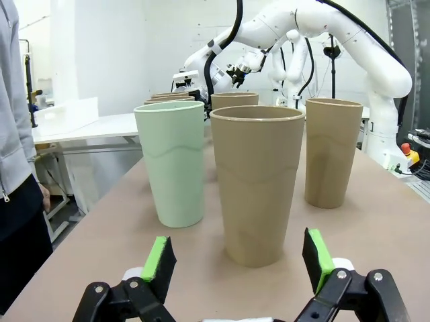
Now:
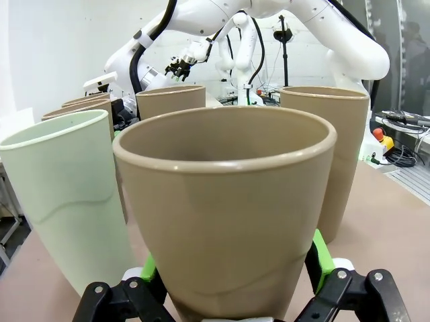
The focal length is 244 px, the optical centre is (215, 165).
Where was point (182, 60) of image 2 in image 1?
[238, 68]
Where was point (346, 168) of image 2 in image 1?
[342, 151]
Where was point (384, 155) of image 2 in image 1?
[409, 168]
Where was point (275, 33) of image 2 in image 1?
[325, 48]
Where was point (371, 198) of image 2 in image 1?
[375, 188]
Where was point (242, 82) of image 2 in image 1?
[292, 93]
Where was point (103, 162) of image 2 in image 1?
[198, 128]
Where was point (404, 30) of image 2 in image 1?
out of view
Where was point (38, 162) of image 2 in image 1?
[168, 121]
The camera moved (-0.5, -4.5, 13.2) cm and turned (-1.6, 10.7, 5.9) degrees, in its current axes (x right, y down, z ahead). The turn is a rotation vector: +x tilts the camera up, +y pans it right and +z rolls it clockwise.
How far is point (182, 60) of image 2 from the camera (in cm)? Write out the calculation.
Match in image 1: (238, 68)
Lens distortion: too large to triangulate
Estimated depth: about 171.3 cm
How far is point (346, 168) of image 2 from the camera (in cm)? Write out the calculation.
Match in image 1: (342, 151)
Lens distortion: too large to triangulate
Estimated depth: about 19.6 cm
